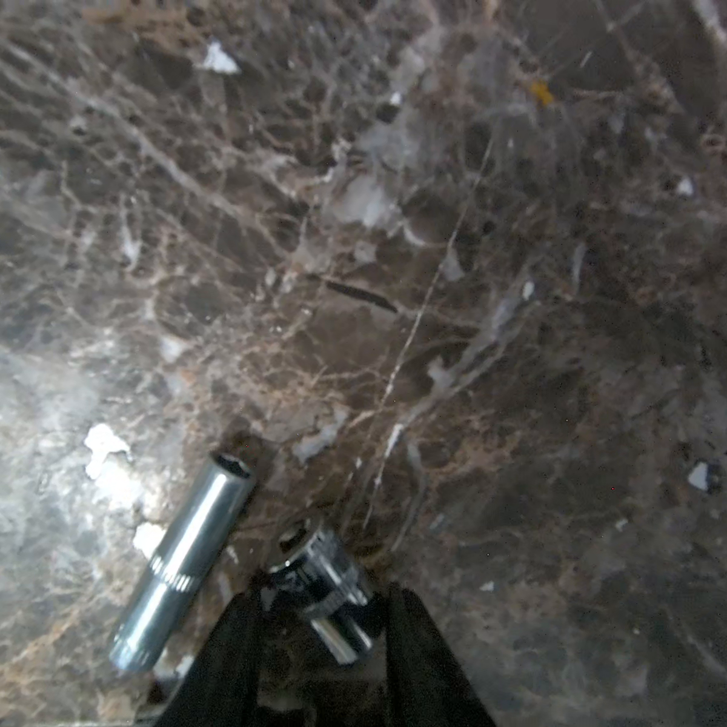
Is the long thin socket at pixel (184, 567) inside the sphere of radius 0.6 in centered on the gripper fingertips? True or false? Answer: False
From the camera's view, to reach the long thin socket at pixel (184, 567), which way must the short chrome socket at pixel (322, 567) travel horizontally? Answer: Left
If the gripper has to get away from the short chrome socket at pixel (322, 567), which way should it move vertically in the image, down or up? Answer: Down
